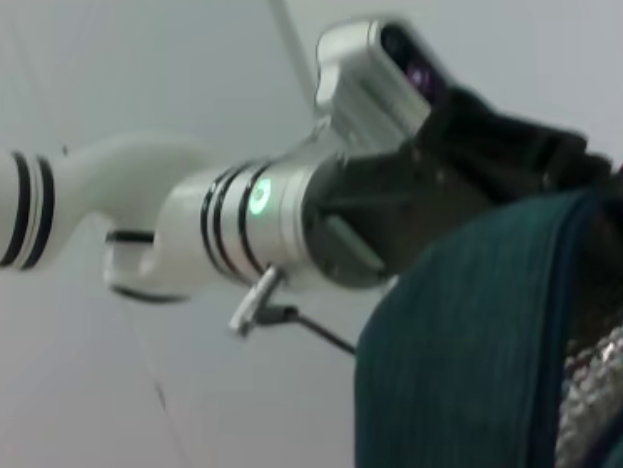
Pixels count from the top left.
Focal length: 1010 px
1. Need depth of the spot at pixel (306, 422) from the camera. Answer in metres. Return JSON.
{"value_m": 1.389}
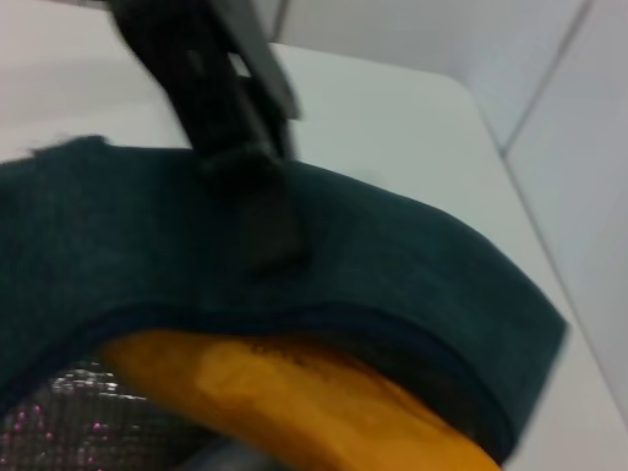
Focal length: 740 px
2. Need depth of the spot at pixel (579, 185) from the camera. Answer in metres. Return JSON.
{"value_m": 0.523}
